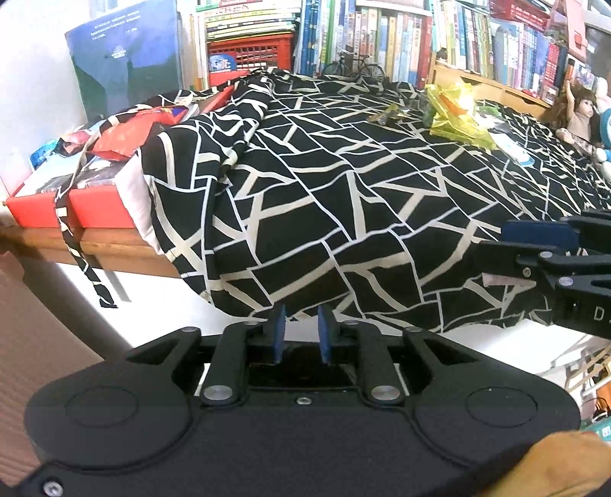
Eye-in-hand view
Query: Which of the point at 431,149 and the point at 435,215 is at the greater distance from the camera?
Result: The point at 431,149
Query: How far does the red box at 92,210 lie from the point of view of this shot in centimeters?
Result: Roughly 24.4 cm
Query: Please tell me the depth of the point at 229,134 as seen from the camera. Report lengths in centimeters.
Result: Roughly 33.7 cm
